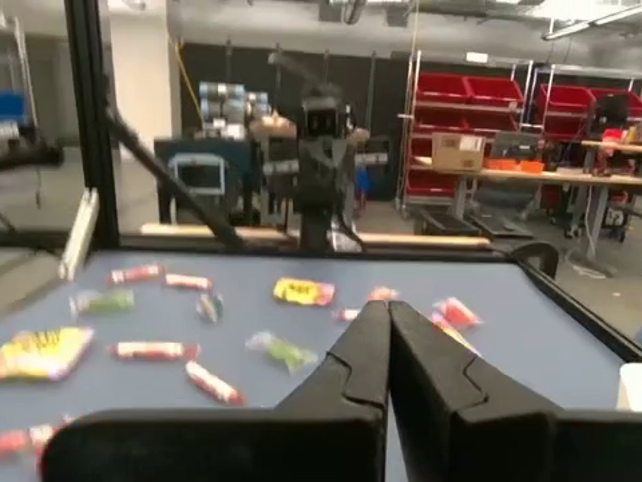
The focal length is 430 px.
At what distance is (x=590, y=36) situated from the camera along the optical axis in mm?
4408

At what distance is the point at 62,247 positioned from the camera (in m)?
0.76

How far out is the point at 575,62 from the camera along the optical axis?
14.645 ft

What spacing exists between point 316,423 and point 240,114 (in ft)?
9.47

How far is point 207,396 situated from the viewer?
0.40m

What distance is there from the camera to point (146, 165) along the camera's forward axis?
2.392 ft

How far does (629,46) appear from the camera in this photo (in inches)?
173.98

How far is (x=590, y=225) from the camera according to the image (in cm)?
332.9

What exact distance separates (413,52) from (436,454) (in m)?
4.81

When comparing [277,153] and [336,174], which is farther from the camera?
[277,153]

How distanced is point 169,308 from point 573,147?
4.47 metres

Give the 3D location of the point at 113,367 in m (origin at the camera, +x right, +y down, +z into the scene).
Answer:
(-0.204, 0.124, 0.438)

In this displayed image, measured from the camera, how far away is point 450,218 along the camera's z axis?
249.2cm

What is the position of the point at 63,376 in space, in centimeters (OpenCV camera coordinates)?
(-24.1, 12.8, 42.0)

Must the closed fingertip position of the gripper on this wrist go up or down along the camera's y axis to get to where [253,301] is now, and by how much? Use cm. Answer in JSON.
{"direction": "down", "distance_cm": 6.3}

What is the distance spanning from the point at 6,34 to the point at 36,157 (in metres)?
4.17

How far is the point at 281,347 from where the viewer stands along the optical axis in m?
0.46

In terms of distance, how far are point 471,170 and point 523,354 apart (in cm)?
257.9

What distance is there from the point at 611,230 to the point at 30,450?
464.9 centimetres

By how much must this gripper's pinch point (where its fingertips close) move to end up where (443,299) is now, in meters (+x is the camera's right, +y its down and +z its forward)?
(0.158, 0.065, 0.505)

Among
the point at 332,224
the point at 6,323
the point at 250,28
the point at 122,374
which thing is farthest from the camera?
the point at 250,28

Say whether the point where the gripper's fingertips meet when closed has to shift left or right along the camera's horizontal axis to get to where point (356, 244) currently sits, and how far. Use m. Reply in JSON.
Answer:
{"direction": "right", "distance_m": 0.048}

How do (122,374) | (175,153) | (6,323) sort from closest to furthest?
(122,374), (6,323), (175,153)

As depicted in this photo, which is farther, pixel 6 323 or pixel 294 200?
pixel 294 200

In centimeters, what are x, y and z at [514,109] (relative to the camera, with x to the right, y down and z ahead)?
(196.8, -134.0, 428.0)

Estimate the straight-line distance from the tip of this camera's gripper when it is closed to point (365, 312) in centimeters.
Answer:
1.3

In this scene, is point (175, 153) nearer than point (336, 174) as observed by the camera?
No
